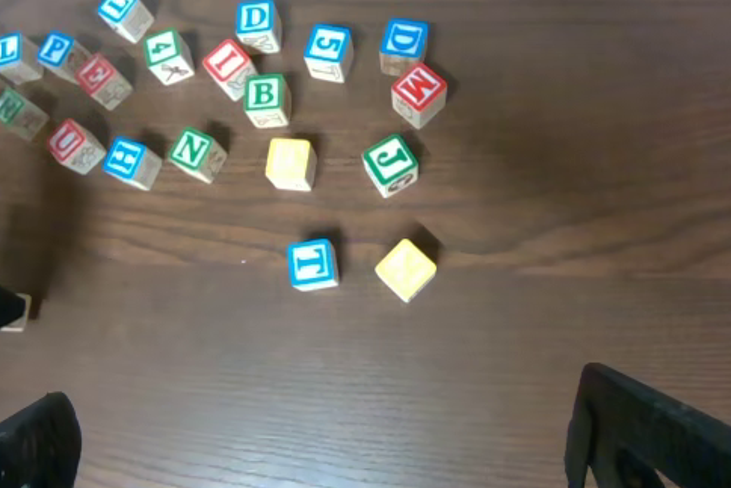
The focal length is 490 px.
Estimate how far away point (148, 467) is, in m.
0.365
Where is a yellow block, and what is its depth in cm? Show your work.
Pixel: (407, 269)
Endpoints: (389, 287), (422, 253)
Apparent span = √((422 − 389)² + (287 − 253)²) = 47 px
Actual span ≈ 3.1 cm
Distance = focal length × actual span / apparent span = 490 × 3.1 / 47 = 32.3 cm
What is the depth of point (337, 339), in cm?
35.8
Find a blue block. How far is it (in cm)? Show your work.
Pixel: (314, 263)
Endpoints: (308, 241), (316, 289)
Apparent span = √((316 − 308)² + (289 − 241)²) = 49 px
Actual span ≈ 3.4 cm
Distance = focal length × actual span / apparent span = 490 × 3.4 / 49 = 34.0 cm
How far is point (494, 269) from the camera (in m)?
0.347
